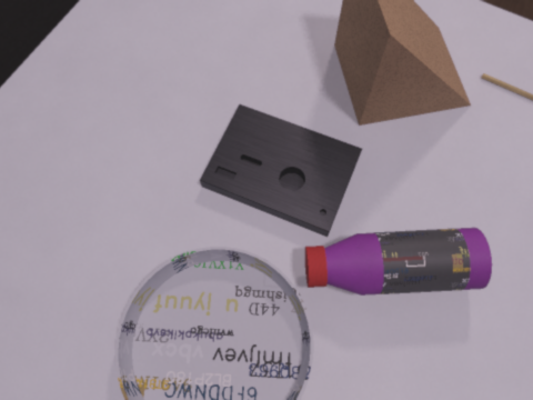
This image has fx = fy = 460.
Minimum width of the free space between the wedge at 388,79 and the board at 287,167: 28 mm
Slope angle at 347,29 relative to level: 90°
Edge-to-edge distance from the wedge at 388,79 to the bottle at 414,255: 105 mm
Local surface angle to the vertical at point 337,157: 90°
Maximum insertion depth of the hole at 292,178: 13 mm
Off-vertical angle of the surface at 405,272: 58°
